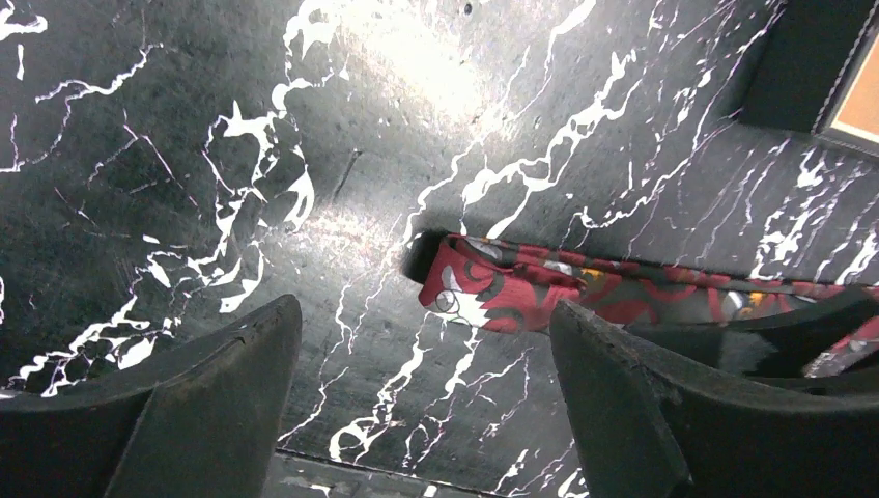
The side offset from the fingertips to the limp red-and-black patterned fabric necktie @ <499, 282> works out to 3.4 cm to the right.
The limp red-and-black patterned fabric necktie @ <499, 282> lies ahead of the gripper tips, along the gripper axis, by 4.1 cm.
